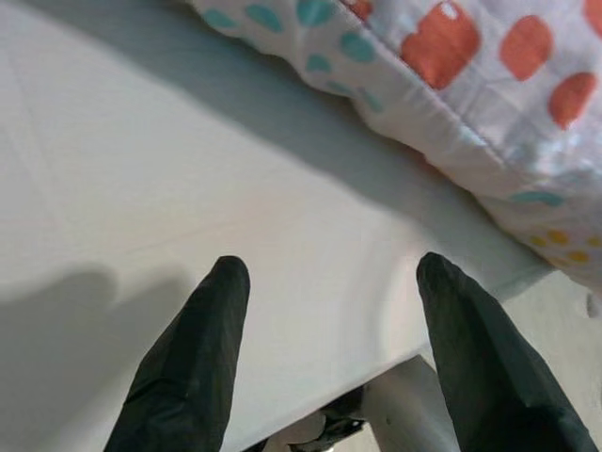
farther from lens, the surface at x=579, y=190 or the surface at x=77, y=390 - the surface at x=579, y=190
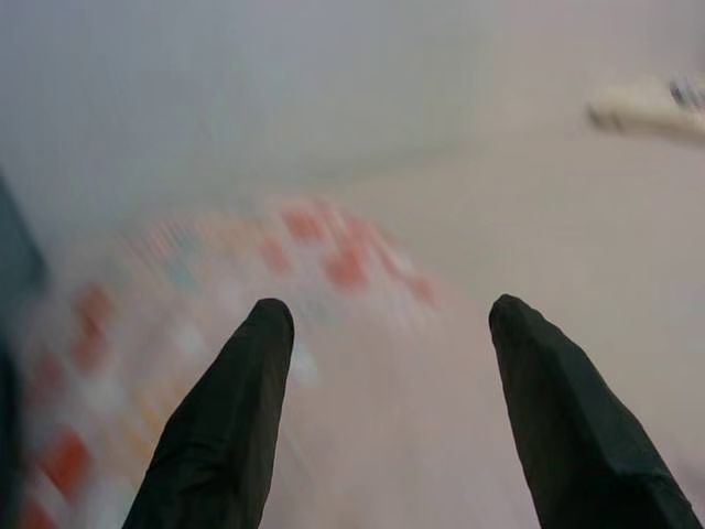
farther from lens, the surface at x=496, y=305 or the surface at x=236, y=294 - the surface at x=236, y=294
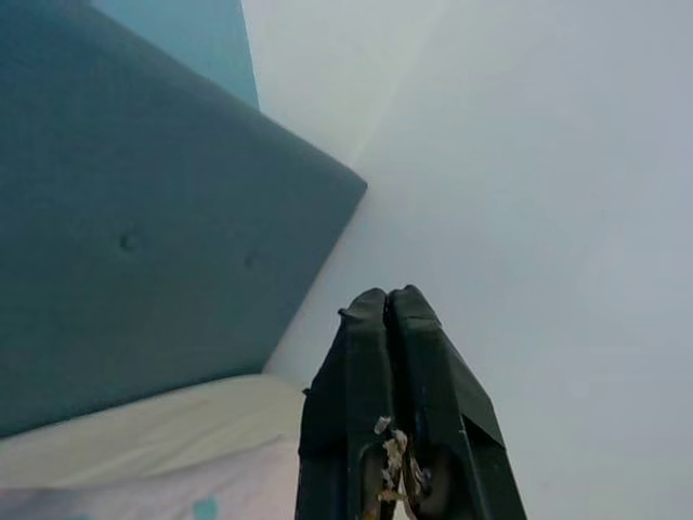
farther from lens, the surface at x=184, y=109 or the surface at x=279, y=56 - the surface at x=279, y=56
